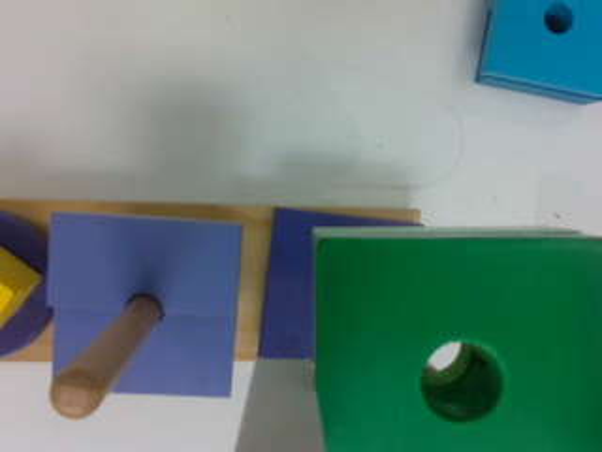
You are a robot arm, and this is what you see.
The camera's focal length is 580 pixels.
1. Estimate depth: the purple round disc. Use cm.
28.6 cm
